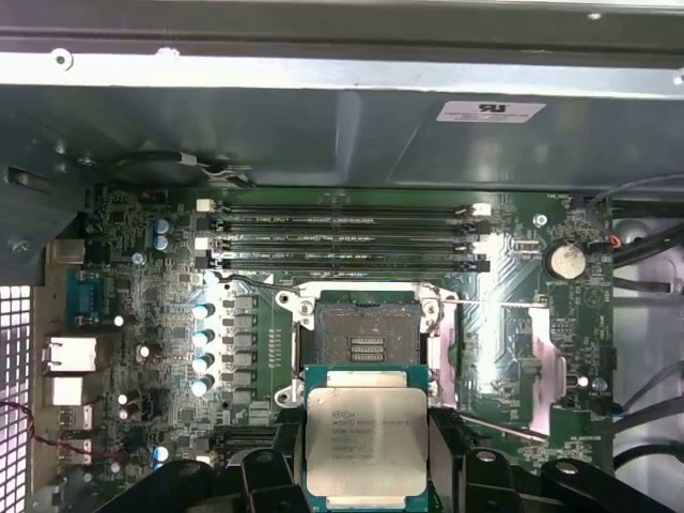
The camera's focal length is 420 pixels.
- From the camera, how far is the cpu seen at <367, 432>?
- about 0.14m
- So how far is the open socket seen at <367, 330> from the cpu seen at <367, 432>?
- about 0.09m
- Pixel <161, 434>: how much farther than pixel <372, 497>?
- about 0.09m
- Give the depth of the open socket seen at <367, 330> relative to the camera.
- about 0.24m
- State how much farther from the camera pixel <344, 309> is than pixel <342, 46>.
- about 0.15m
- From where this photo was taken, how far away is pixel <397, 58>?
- about 0.09m
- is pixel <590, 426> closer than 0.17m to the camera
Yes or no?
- no
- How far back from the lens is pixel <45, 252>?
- about 0.21m
